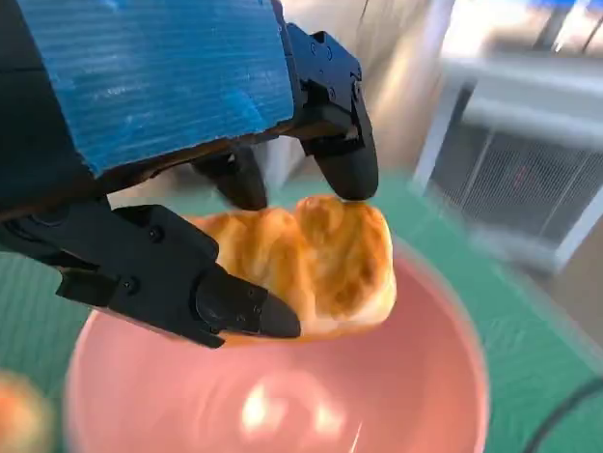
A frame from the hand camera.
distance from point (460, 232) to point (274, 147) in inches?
42.7
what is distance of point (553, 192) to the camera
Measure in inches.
41.8
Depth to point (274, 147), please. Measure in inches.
56.4
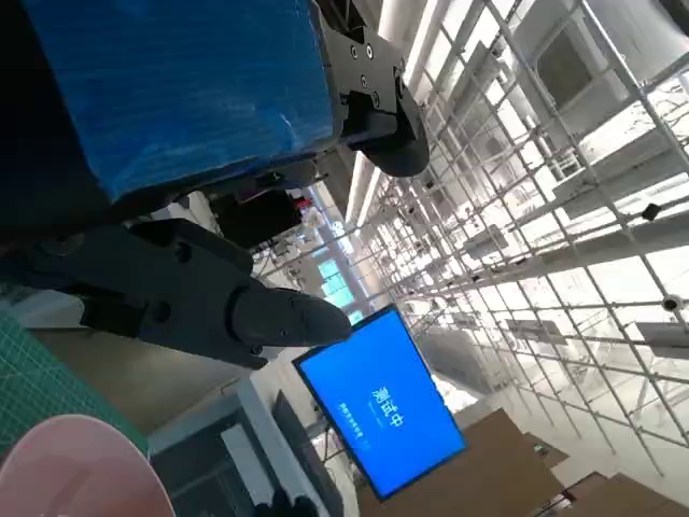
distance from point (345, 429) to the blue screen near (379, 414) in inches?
4.1
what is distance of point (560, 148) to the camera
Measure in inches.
124.3
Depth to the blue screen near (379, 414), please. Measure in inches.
46.3
